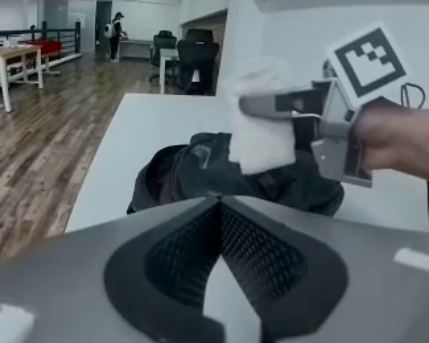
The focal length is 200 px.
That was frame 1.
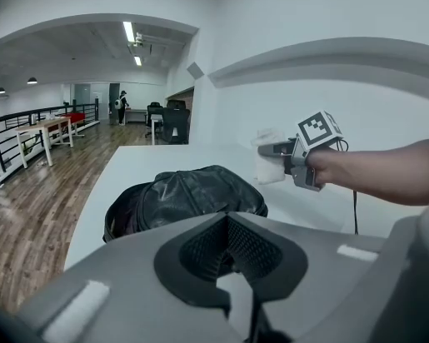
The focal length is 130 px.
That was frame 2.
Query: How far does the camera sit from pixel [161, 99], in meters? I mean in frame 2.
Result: 4.716 meters
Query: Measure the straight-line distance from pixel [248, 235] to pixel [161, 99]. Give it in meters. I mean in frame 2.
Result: 6.063 meters
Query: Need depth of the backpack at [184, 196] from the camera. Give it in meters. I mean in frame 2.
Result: 0.314 meters
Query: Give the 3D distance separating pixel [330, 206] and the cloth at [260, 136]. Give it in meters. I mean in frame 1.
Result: 0.189 meters
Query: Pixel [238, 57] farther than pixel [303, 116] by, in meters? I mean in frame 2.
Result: 0.170 meters
